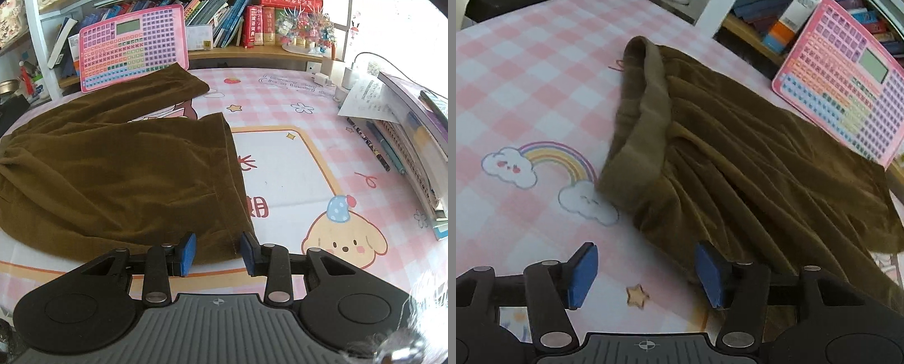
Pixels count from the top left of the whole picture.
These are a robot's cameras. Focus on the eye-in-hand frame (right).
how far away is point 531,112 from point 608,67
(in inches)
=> Around 4.7 in
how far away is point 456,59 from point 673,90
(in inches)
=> Around 8.7 in
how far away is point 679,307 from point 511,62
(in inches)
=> Around 10.4 in
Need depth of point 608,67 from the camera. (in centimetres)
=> Around 32.2 cm
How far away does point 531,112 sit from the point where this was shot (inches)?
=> Around 9.2 in
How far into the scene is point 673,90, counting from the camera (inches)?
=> Around 12.0 in
